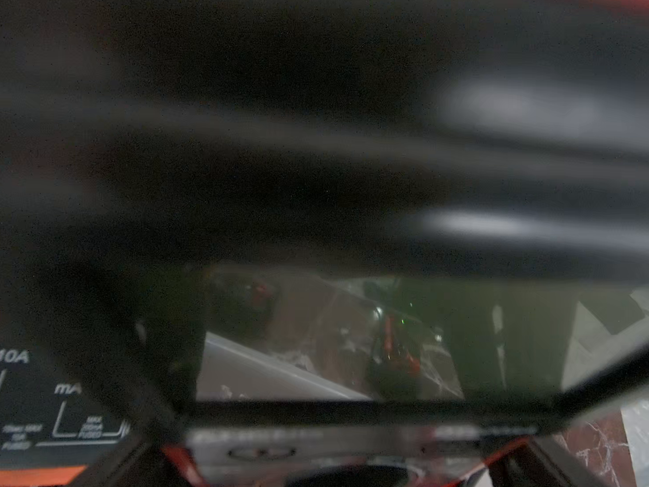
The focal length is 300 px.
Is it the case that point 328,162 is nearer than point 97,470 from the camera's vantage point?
Yes

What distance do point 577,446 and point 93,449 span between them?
449 mm

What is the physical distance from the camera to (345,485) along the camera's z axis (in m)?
0.074

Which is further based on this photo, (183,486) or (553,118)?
(183,486)

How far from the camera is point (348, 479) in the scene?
0.074 meters

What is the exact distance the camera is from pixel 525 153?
0.038 m

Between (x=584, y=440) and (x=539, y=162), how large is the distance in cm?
45.7

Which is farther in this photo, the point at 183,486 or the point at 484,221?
the point at 183,486

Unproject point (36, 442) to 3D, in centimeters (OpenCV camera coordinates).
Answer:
(-9.2, 5.9, 9.8)

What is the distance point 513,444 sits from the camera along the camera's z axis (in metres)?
0.066

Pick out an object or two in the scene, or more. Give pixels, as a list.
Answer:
- red-edged multimeter [326, 445]

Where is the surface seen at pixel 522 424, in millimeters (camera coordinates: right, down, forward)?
(41, 35, 60)

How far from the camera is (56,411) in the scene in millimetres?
101

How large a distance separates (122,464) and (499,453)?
88mm

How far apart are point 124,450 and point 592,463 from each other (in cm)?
47.6

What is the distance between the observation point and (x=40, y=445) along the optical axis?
98 mm

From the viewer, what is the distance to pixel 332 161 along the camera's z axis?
3.9cm

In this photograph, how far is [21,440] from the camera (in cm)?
9.7
